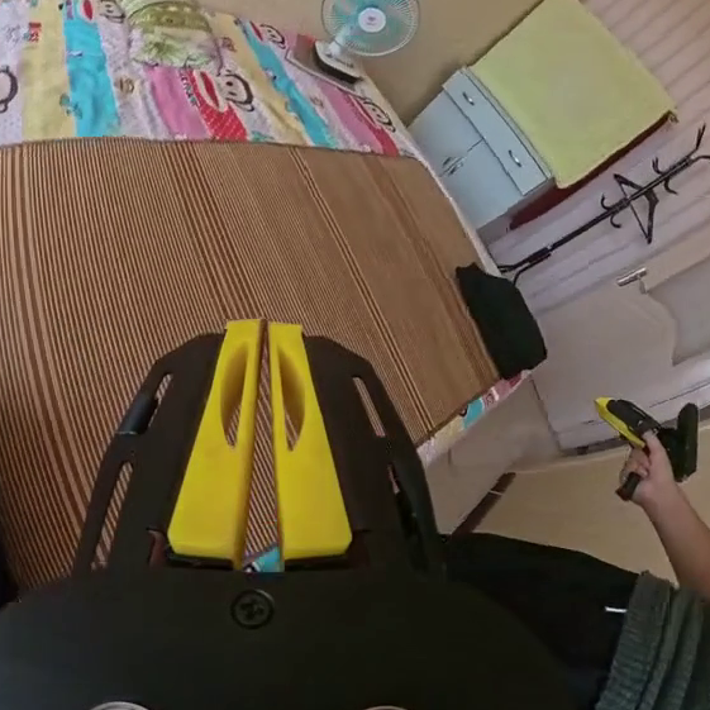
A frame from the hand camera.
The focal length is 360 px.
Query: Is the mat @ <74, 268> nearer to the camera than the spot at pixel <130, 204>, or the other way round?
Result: mat @ <74, 268>
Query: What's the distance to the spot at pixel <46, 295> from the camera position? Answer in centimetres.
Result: 42.8
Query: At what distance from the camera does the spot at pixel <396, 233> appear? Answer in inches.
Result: 43.3
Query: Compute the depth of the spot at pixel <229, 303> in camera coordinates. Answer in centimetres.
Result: 66.2
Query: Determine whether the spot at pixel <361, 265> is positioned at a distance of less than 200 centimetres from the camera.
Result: yes
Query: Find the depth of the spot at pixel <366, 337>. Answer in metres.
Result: 0.869
